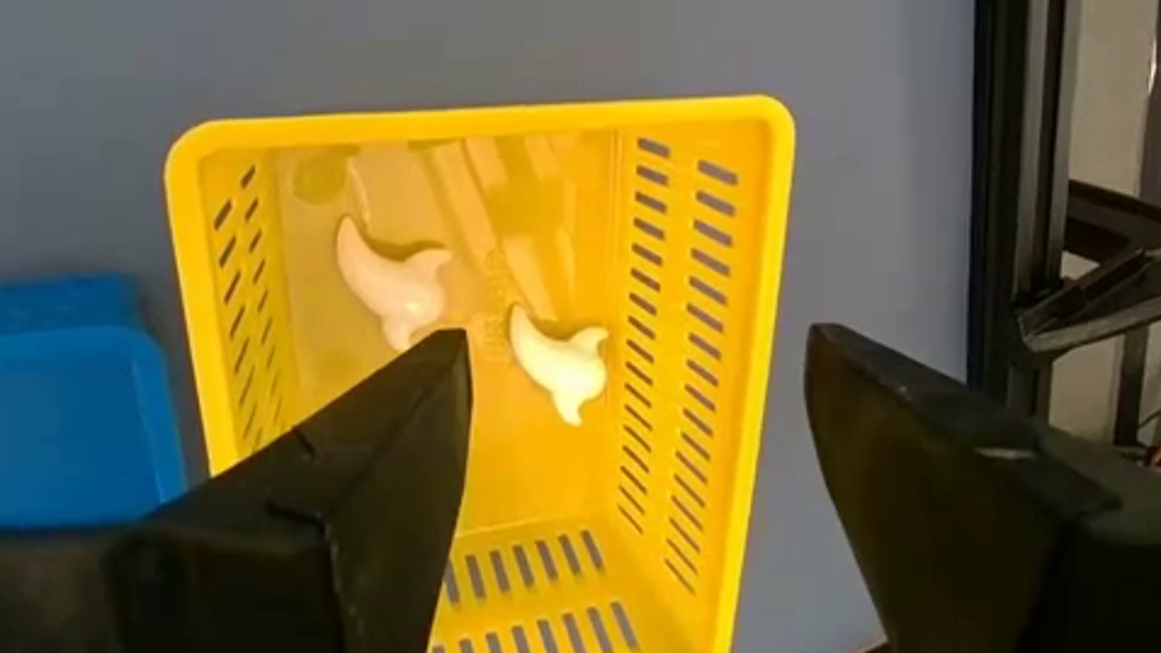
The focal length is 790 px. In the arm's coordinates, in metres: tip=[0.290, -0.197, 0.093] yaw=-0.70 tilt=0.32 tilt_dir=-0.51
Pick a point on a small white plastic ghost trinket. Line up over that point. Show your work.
Small white plastic ghost trinket: pixel (399, 290)
Where the gripper would land: (481, 202)
Gap right in the picture ≈ -0.023 m
Gap up in the picture ≈ -0.018 m
Picture right, in the arm's axes = (cos(yaw), sin(yaw)) = (cos(-0.70), sin(-0.70)) = (0.765, -0.644)
Picture up, in the arm's axes = (-sin(yaw), cos(yaw)) = (0.644, 0.765)
Move = gap right · picture right + gap up · picture up = -0.023 · (0.765, -0.644) + (-0.018) · (0.644, 0.765) = (-0.029, 0.001) m
Goal = tip + move = (0.290, -0.197) + (-0.029, 0.001) = (0.261, -0.196) m
Length of the move = √((-0.029)² + 0.001²) = 0.029 m
Lined up before the move (within 0.02 m)? 0.029 ≥ 0.02, so no
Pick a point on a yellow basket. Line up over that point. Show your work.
Yellow basket: pixel (598, 205)
Where the gripper would land: (481, 202)
Gap right in the picture ≈ 0.032 m
Gap up in the picture ≈ -0.003 m
Picture right, in the arm's axes = (cos(yaw), sin(yaw)) = (cos(-0.70), sin(-0.70)) = (0.765, -0.644)
Picture up, in the arm's axes = (-sin(yaw), cos(yaw)) = (0.644, 0.765)
Move = gap right · picture right + gap up · picture up = 0.032 · (0.765, -0.644) + (-0.003) · (0.644, 0.765) = (0.023, -0.023) m
Goal = tip + move = (0.290, -0.197) + (0.023, -0.023) = (0.313, -0.220) m
Length of the move = √(0.023² + (-0.023)²) = 0.033 m
Lined up before the move (within 0.02 m)? 0.033 ≥ 0.02, so no
